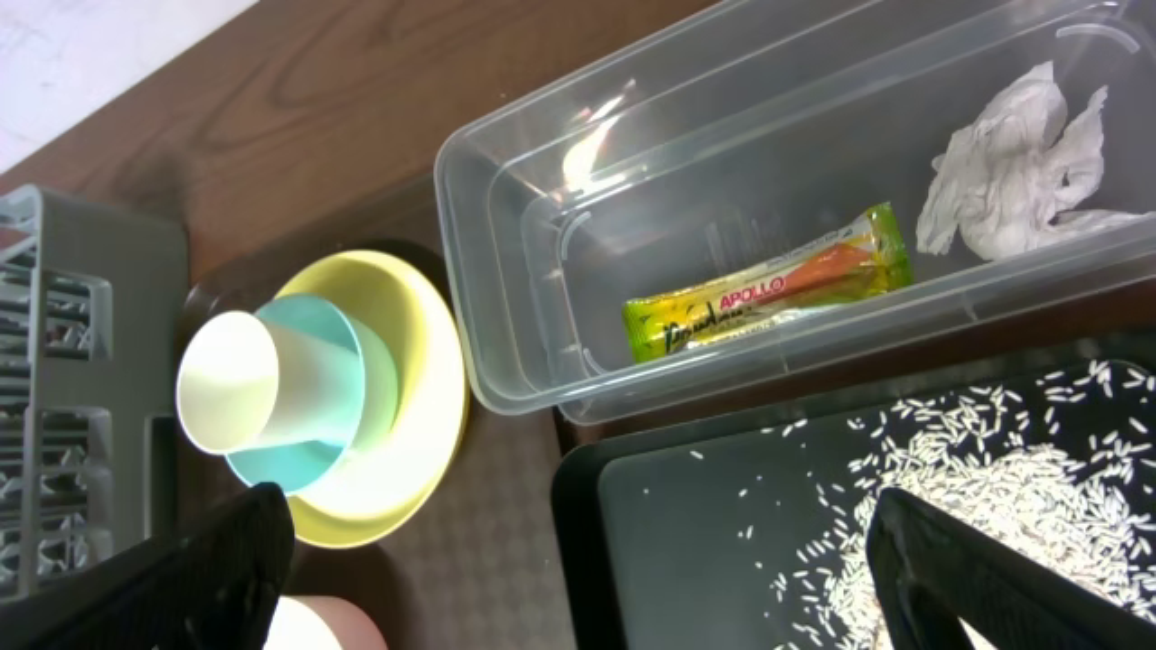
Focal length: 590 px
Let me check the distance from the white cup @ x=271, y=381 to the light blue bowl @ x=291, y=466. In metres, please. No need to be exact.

0.08 meters

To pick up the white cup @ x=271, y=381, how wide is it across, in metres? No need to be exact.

0.06 meters

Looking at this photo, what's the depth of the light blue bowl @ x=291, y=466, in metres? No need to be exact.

0.35 meters

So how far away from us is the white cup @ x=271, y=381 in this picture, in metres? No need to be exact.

0.30 meters

